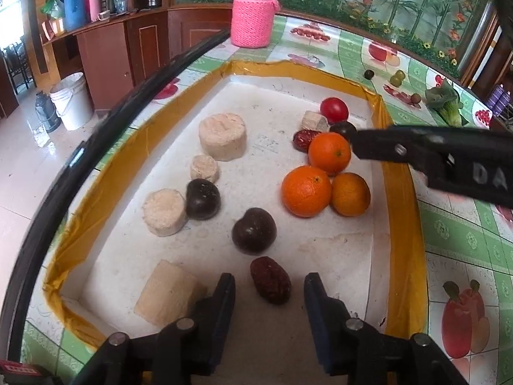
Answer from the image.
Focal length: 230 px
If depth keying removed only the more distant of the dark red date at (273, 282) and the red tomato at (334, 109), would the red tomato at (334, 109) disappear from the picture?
Yes.
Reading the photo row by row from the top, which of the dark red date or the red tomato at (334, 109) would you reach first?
The red tomato.
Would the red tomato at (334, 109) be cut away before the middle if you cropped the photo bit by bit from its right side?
Yes.
